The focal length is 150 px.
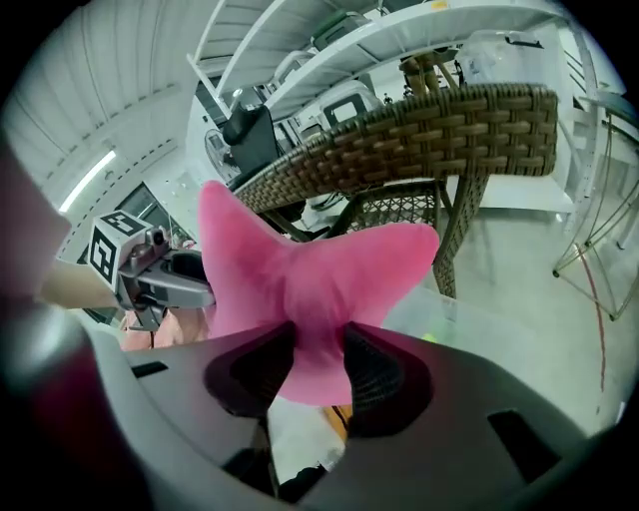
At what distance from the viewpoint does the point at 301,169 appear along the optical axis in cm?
16.7

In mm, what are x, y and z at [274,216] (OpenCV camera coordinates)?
(-147, -109, 436)

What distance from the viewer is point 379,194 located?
0.620 metres

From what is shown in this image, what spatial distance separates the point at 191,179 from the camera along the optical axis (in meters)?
2.498

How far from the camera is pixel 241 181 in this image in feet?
1.614

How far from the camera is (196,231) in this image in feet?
8.968

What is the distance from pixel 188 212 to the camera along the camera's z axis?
8.380 feet

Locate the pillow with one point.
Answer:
(311, 269)

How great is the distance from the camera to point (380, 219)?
0.550m

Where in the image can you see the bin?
(453,323)

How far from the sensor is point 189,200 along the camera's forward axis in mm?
2536
